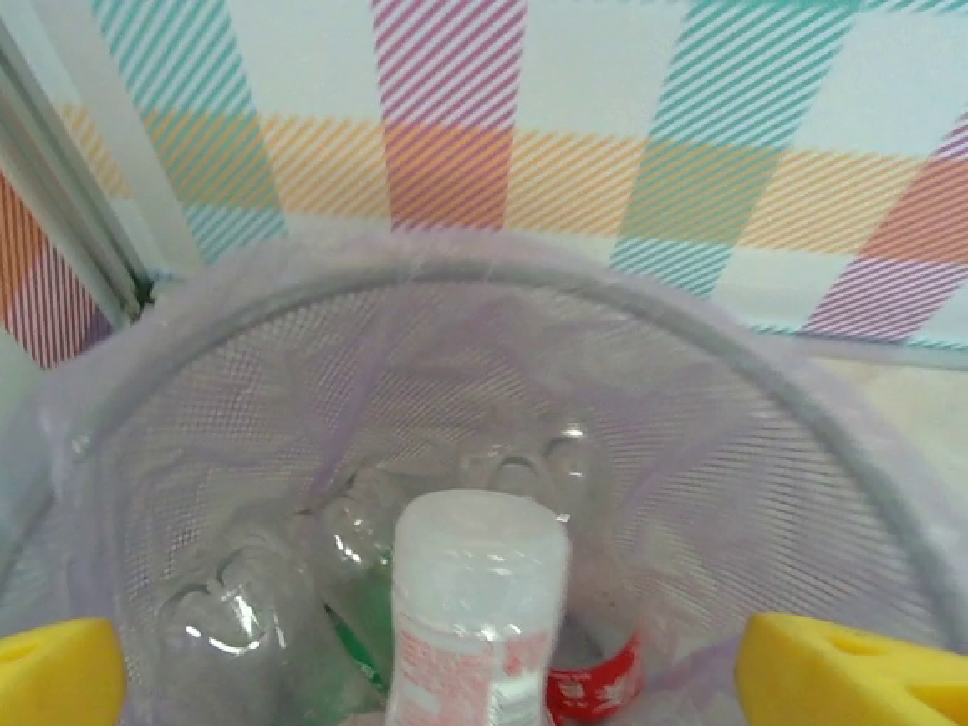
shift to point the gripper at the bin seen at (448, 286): 0.01 meters right, then 0.01 meters up
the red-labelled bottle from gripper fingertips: 0.11 meters
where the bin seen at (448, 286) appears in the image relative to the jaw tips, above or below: above
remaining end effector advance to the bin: 0.15 meters
